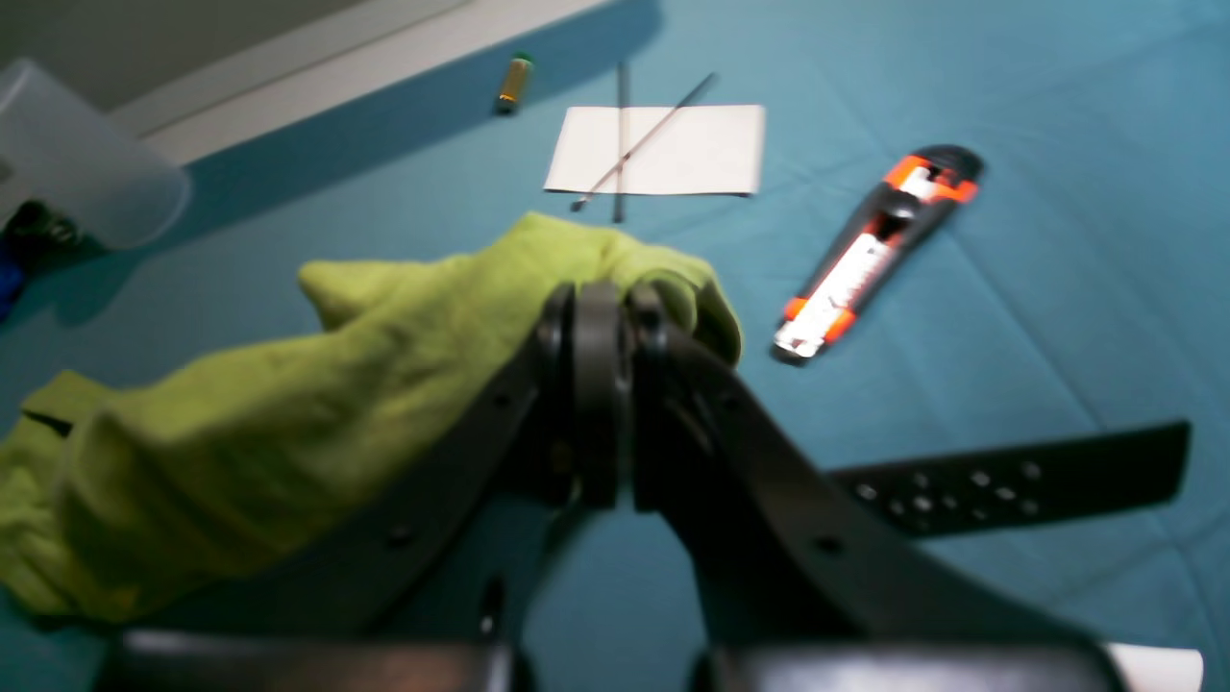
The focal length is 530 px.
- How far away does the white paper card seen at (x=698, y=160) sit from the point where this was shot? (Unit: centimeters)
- 35.5 centimeters
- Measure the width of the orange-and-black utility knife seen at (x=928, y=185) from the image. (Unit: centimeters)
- 3.6 centimeters
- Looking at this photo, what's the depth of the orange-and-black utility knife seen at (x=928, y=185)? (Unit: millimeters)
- 298 millimeters
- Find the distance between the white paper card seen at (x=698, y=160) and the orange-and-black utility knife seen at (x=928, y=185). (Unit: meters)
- 0.139 meters
